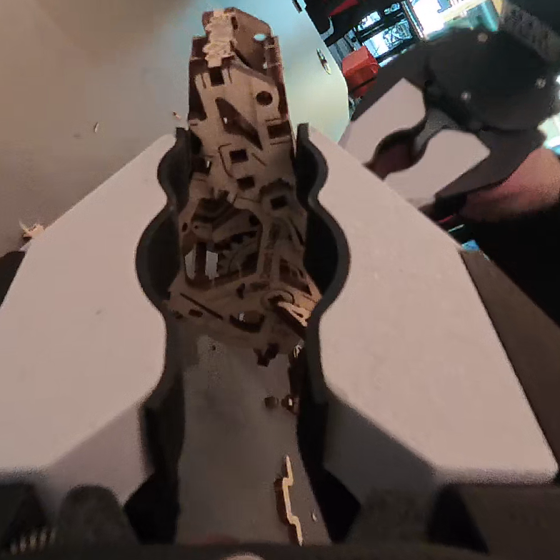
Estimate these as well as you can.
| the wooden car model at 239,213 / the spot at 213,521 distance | 113mm |
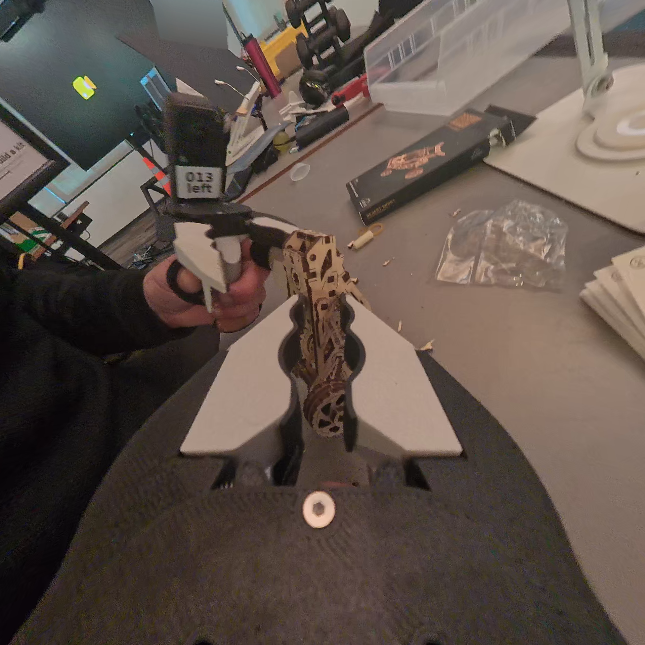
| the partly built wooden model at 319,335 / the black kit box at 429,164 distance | 291mm |
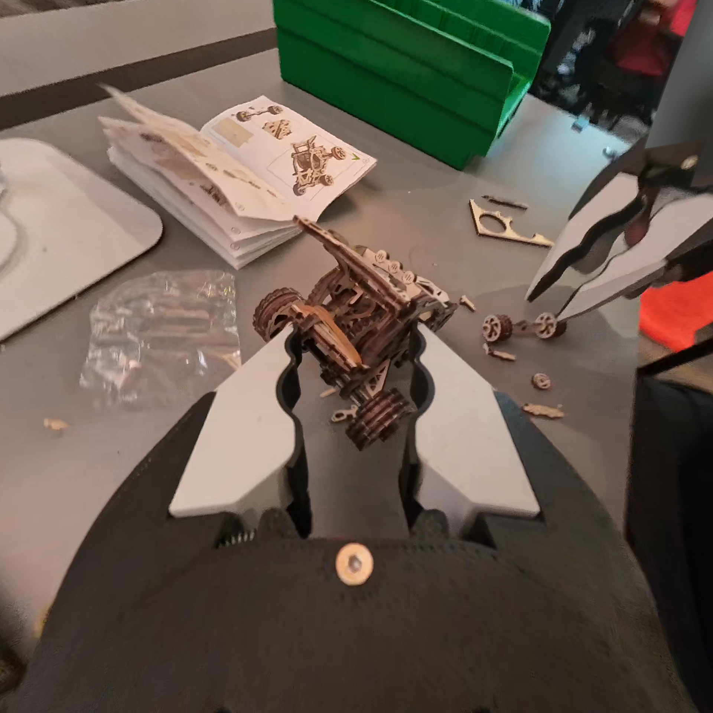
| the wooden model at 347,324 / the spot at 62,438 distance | 165mm |
